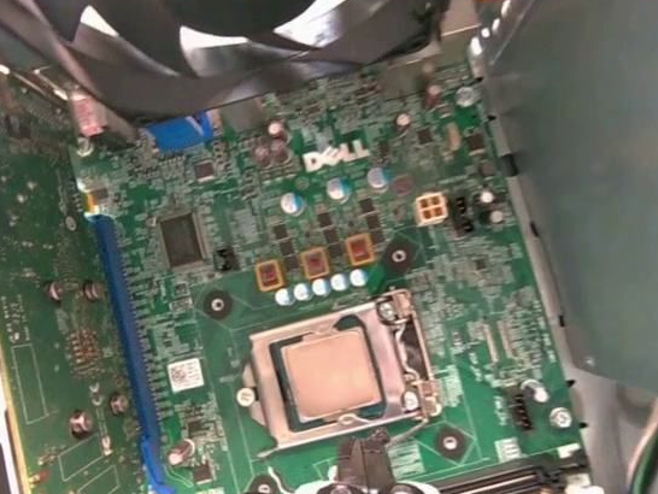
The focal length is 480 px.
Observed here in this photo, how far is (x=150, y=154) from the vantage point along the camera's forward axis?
0.199m

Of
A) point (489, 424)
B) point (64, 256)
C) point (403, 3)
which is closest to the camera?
point (403, 3)

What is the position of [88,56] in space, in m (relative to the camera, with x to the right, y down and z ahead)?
(-0.058, -0.046, 0.115)

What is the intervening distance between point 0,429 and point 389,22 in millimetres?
149

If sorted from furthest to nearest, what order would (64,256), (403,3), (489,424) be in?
(489,424), (64,256), (403,3)

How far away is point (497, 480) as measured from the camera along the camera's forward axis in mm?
177

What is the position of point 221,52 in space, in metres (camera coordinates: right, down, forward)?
(-0.032, -0.058, 0.142)

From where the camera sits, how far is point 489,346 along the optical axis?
7.33 inches

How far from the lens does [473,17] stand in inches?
6.69

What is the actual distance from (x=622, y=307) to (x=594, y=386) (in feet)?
0.192

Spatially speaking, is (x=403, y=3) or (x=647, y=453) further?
(x=647, y=453)

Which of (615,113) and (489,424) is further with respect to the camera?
(489,424)

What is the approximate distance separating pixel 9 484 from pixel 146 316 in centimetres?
8.1

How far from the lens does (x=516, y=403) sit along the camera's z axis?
17.7 cm

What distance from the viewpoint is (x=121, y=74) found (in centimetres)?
12.6

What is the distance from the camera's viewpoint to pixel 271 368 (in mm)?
186

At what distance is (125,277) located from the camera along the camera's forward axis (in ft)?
0.636

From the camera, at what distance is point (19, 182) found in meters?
0.147

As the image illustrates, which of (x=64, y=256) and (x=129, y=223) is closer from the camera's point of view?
(x=64, y=256)

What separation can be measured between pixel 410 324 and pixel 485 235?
0.047 m

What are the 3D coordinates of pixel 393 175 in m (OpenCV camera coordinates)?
(0.026, -0.029, 0.194)

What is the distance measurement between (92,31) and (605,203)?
0.494 ft

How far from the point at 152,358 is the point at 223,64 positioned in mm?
118
